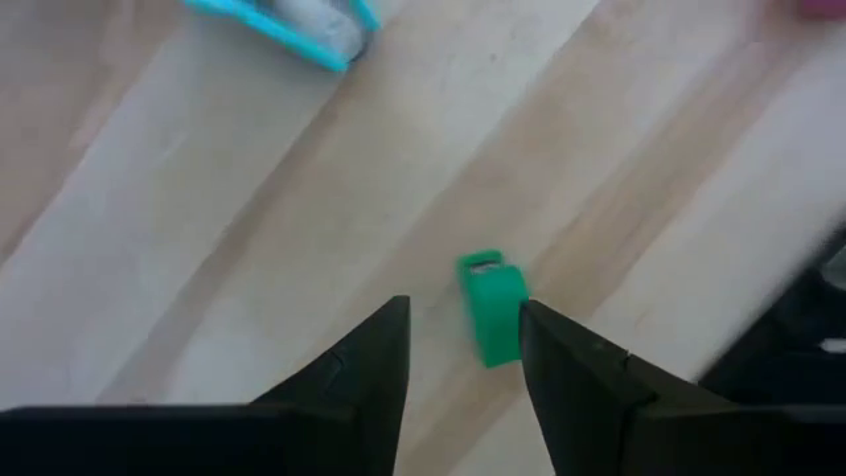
Q1. Quick sanity check: is the pale teal stapler located at x=298, y=24 closer than 15 centimeters to the end effector tips? Format: JSON
A1. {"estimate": true}

Q2. left or right to line up w/ the green stapler located at x=492, y=308? Format: JSON
A2. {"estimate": "right"}

Q3. Tell me whether the jaws would still fall short of the green stapler located at x=492, y=308 once pushed 1 centimeter along their axis. Format: JSON
A3. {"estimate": true}

